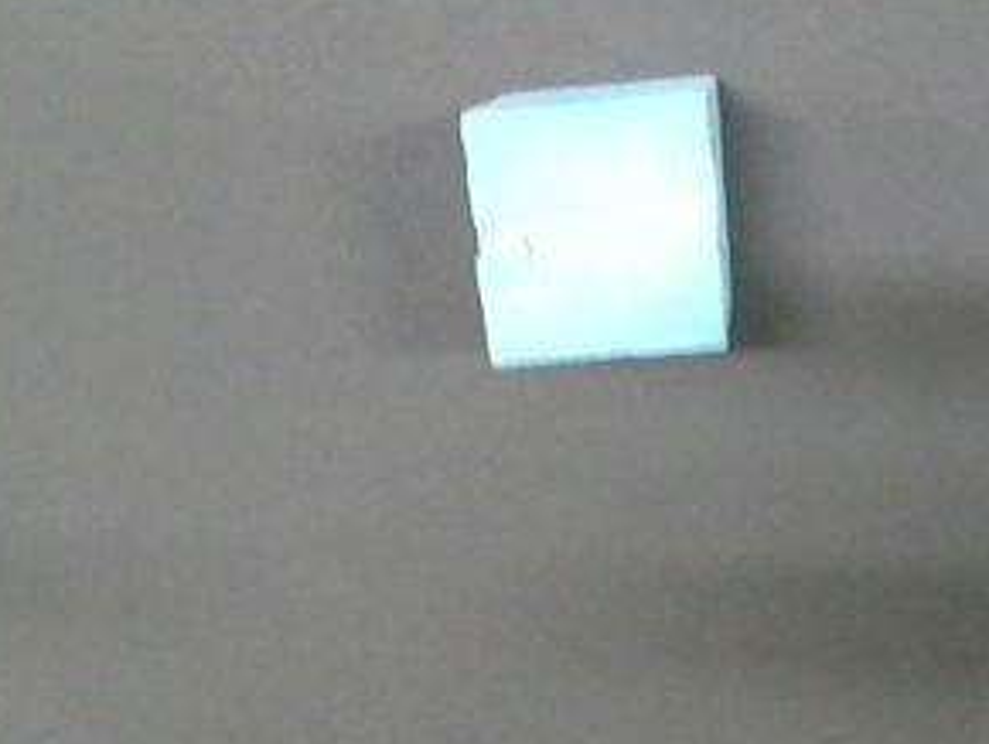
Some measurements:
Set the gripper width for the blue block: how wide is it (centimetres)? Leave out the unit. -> 6.0
